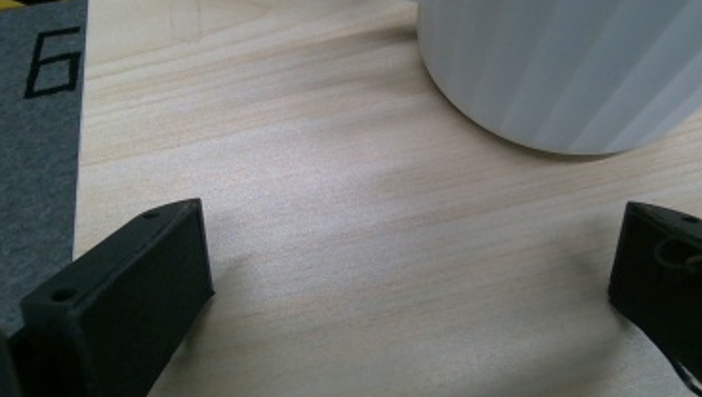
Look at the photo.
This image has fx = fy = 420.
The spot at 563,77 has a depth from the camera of 8.3 cm.
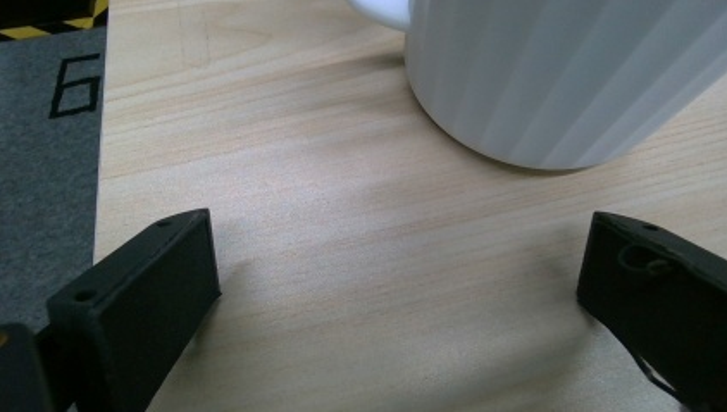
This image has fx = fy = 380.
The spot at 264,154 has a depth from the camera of 11.7 cm.
